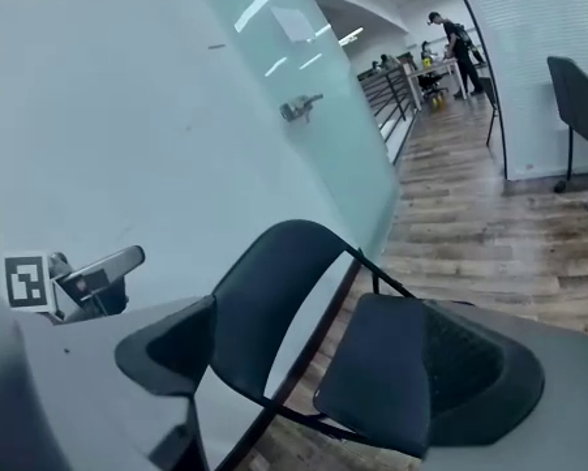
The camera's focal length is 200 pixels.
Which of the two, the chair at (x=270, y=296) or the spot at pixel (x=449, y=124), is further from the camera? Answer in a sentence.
The spot at pixel (x=449, y=124) sits farther back.
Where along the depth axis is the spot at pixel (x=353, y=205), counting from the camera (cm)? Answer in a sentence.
The depth is 112.0 cm.
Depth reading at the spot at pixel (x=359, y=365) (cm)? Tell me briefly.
Maybe 50.6 cm.
